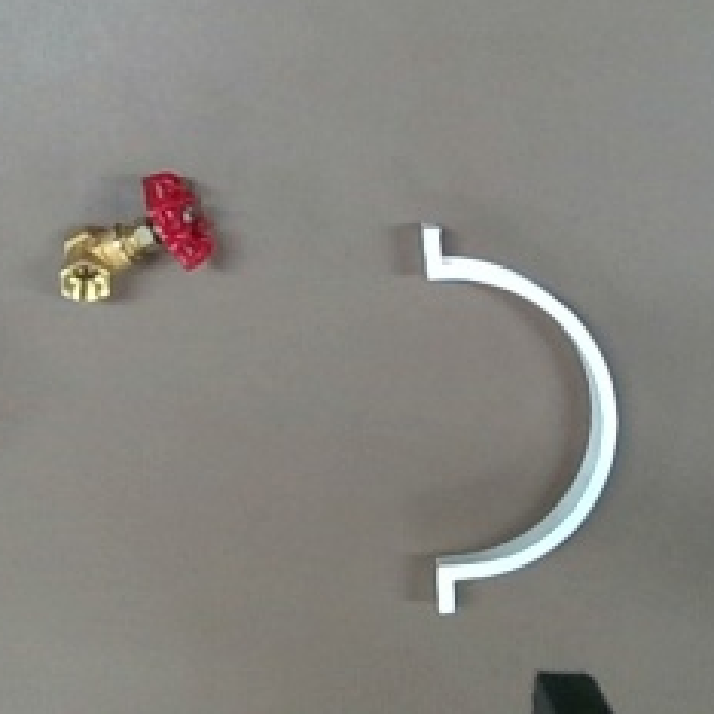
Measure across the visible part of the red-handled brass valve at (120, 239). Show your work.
Real size ≈ 7.5 cm
Opposite edges: (64, 259), (202, 211)
Size in pixels = √((202 − 64)² + (259 − 211)²) = 146 px
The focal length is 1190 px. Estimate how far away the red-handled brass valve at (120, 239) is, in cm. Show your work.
Distance from the camera = focal length × real size / size in pixels = 1190 × 7.5 / 146 = 61.1 cm
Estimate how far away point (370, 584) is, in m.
0.629
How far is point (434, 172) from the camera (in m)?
0.599
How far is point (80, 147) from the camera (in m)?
0.611
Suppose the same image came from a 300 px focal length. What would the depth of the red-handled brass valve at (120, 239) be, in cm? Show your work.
Distance from the camera = focal length × real size / size in pixels = 300 × 7.5 / 146 = 15.4 cm
